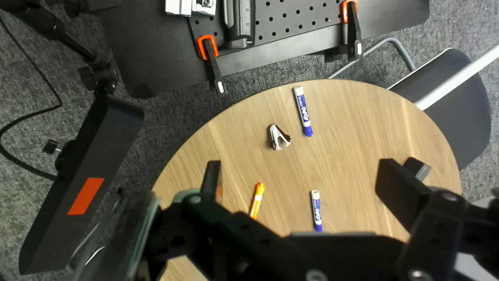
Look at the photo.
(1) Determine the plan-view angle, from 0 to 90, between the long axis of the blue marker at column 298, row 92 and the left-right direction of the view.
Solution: 76°
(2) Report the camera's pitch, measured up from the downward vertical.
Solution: 19°
